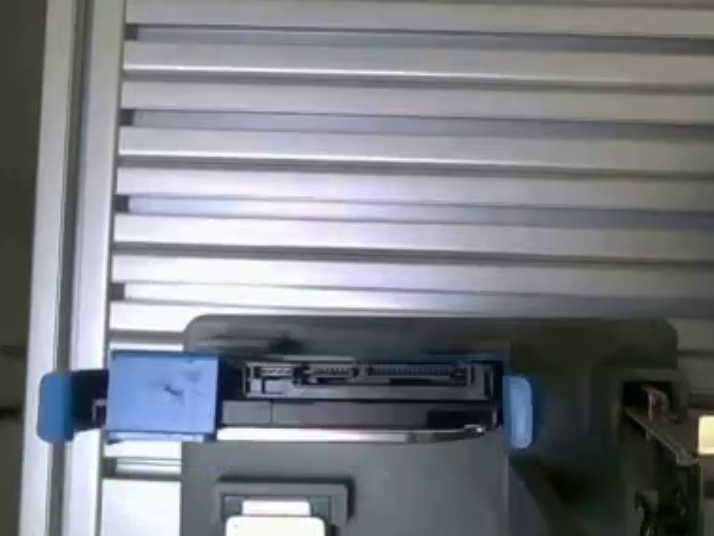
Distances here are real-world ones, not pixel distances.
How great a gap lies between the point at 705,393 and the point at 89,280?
0.914 feet

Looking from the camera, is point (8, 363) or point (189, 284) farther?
point (8, 363)

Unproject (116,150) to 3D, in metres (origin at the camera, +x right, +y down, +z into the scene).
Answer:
(-0.109, -0.053, 0.349)

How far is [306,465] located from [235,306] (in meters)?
0.077

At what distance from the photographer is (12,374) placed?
120.0 centimetres

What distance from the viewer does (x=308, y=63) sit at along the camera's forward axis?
1.119 ft

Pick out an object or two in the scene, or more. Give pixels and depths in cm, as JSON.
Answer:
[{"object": "gpu", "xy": [669, 502], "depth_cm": 25.9}]

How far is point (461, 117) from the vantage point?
33.2cm

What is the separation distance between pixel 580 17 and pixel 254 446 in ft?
0.782

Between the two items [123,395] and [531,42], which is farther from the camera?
[531,42]

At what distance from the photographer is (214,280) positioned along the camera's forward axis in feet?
1.114

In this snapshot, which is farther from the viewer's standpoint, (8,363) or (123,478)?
(8,363)

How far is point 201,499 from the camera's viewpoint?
322mm

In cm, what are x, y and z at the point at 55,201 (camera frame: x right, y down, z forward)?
(-13.5, -3.0, 34.6)

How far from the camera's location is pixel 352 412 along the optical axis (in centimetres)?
17.3

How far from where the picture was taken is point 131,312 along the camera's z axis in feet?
1.124

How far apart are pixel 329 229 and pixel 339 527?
130mm

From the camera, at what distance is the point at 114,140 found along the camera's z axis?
34.9cm
